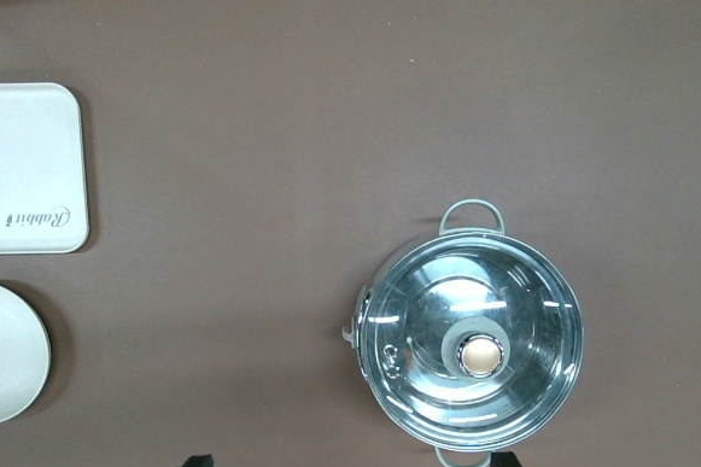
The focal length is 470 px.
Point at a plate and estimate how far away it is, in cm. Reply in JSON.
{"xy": [23, 350], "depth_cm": 64.1}
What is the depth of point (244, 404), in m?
0.65
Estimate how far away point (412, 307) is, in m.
0.60
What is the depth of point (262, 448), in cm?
65.3
